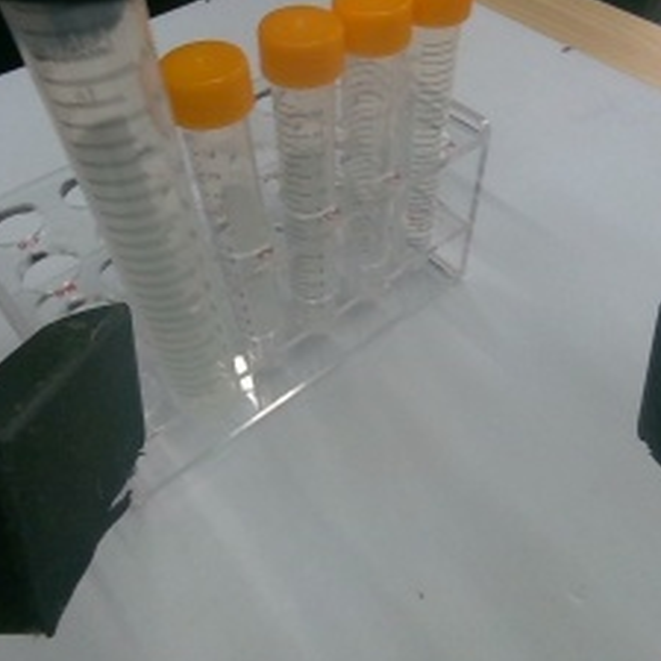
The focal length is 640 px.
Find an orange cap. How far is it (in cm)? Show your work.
Position in the image: (301, 27)
Edge pixels: (259, 47), (342, 47)
Apparent size = 342 - 259 = 83 px
True size ~ 1.9 cm
Depth = focal length * true size / apparent size = 640 * 1.9 / 83 = 14.7 cm
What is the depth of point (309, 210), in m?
0.187
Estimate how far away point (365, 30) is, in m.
0.157
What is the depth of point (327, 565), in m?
0.194
